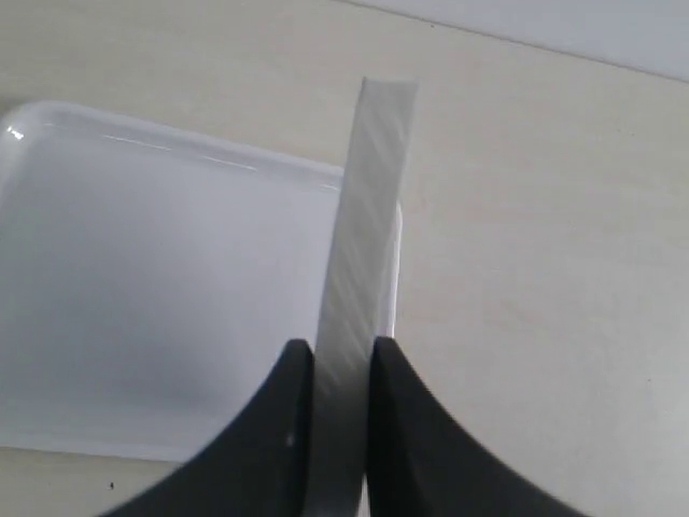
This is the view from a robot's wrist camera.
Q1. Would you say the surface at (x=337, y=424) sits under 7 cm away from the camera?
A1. No

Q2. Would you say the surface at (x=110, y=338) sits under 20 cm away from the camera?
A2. No

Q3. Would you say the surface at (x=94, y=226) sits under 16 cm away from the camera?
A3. No

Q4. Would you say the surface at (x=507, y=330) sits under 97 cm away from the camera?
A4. Yes

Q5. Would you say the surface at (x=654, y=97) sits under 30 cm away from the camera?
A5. No

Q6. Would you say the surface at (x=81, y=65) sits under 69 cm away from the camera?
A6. Yes

